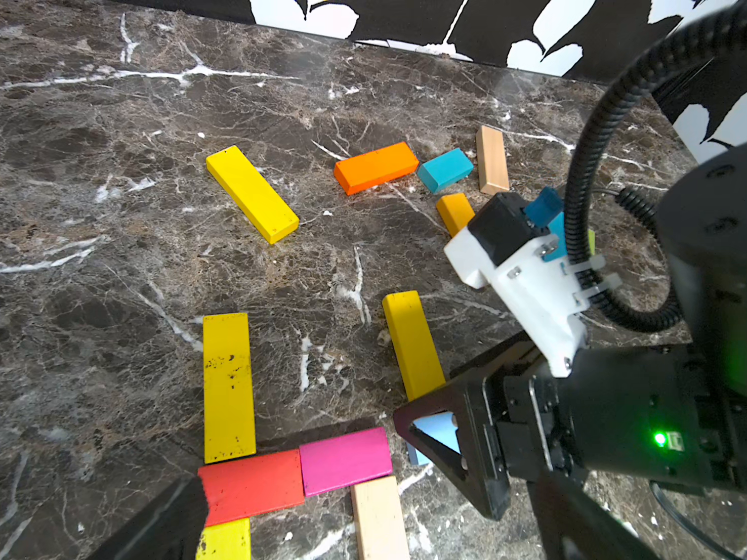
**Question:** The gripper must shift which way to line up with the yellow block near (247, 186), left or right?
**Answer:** left

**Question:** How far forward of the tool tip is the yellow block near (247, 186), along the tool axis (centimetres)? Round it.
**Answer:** about 24cm

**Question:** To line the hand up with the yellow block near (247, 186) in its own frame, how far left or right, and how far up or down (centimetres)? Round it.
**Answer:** left: 10cm and up: 3cm

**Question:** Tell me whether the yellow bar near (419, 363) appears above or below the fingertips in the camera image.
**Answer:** above

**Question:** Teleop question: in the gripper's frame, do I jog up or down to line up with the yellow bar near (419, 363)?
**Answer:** down

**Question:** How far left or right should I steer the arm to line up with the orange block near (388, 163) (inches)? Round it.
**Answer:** right: 1in

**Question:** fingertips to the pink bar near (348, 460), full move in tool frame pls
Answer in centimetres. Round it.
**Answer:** left: 1cm, down: 10cm and forward: 9cm

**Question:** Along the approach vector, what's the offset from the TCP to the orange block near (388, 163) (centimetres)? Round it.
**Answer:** about 31cm

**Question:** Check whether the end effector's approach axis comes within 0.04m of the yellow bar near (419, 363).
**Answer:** nope

